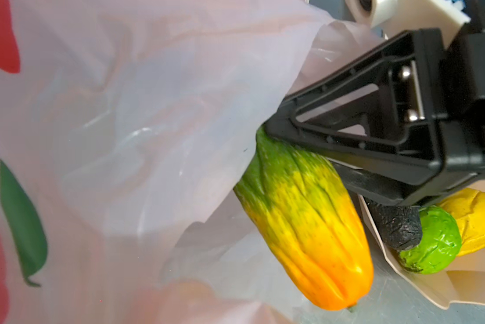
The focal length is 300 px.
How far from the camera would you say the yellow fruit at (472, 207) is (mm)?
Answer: About 330 mm
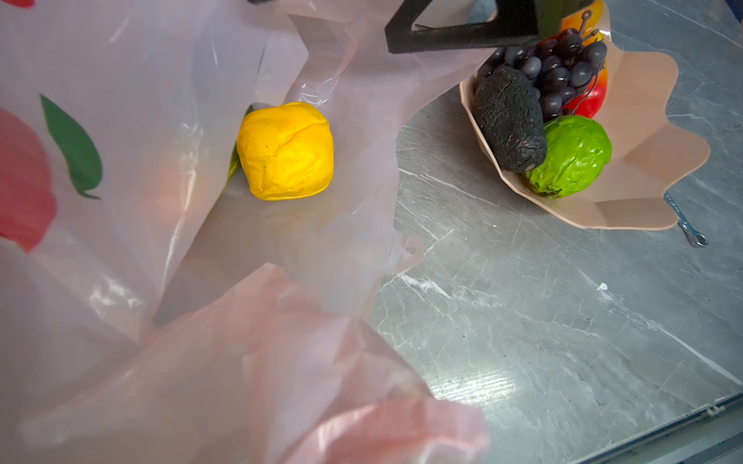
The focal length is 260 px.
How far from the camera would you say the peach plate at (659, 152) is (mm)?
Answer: About 274 mm
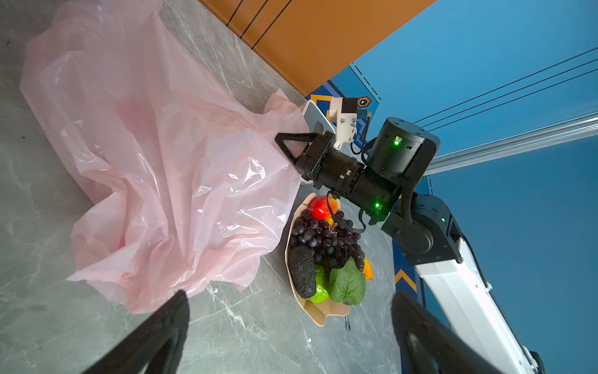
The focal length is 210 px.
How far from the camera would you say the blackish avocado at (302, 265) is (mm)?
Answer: About 388 mm
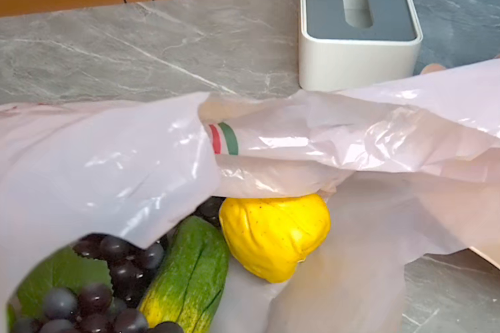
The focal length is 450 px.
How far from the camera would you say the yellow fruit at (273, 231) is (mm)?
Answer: About 284 mm
